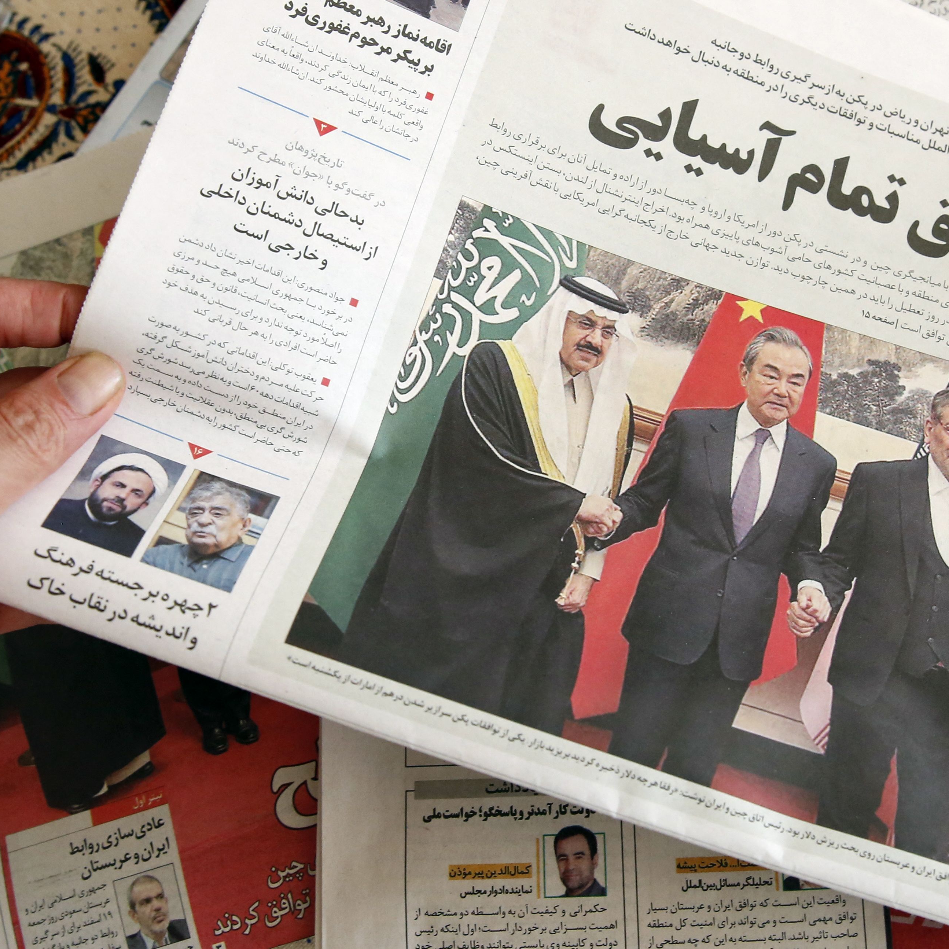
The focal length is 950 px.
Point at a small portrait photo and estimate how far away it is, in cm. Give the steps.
Position in the image: (114, 497)
Opposite edges: (64, 535), (166, 458)
Span in pixels = sqrt((166 - 64)**2 + (535 - 458)**2) = 128 px
True span ~ 3.7 cm
Distance from the camera = focal length * true span / span in pixels = 950 * 3.7 / 128 = 27.5 cm
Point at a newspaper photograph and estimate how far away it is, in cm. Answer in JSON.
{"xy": [697, 482], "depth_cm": 29.4}
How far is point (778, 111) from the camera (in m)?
0.30
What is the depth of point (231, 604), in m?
0.28
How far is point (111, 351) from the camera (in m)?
0.28
